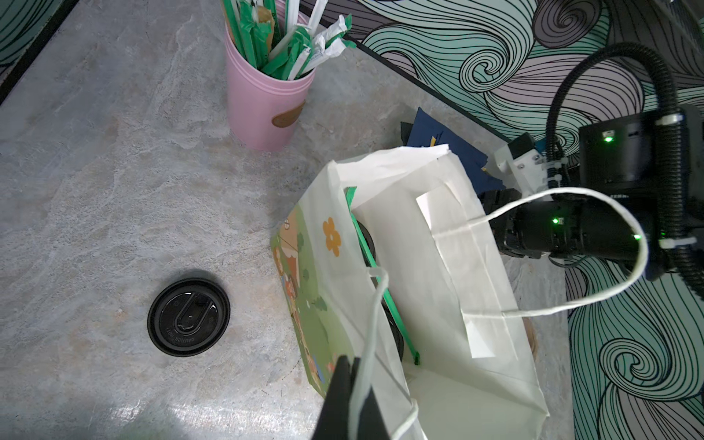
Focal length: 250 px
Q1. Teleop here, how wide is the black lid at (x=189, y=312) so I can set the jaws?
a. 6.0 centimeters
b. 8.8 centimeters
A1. b

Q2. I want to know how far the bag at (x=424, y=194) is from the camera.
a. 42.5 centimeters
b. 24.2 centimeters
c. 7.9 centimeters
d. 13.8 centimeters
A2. b

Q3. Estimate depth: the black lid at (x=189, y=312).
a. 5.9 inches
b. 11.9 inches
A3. b

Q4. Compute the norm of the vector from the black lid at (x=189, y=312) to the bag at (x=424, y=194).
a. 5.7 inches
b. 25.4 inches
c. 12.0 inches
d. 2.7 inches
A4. c

